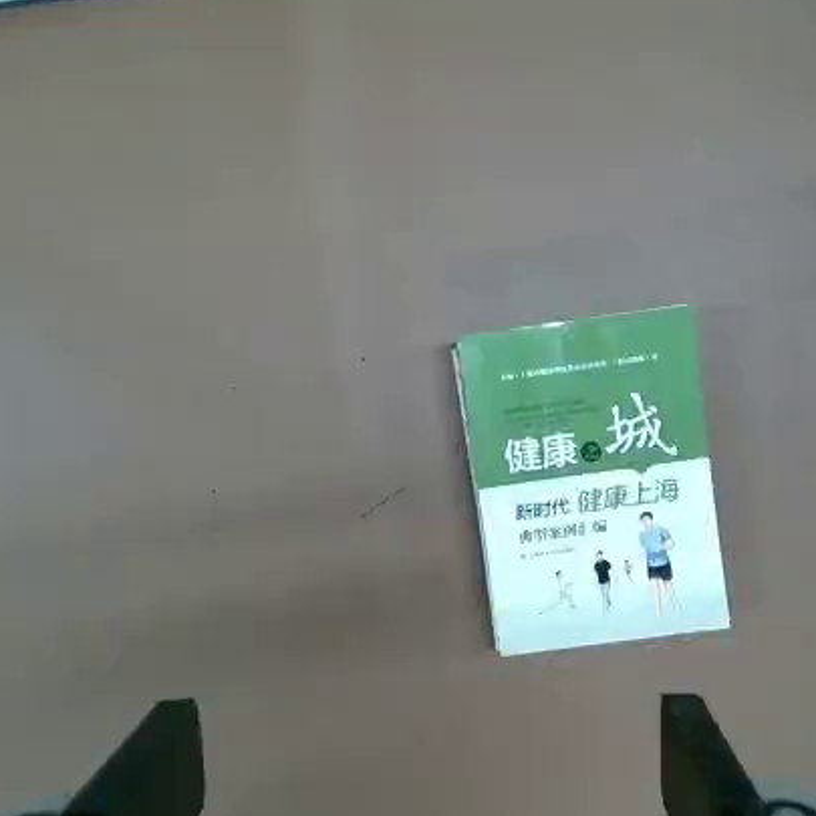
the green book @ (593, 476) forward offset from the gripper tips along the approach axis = 41.8 centimetres
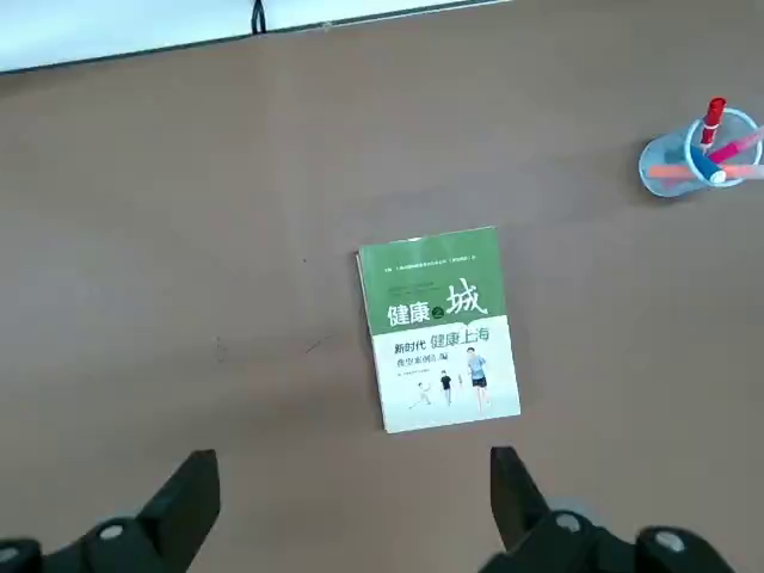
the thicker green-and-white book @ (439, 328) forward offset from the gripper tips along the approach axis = 42.7 centimetres
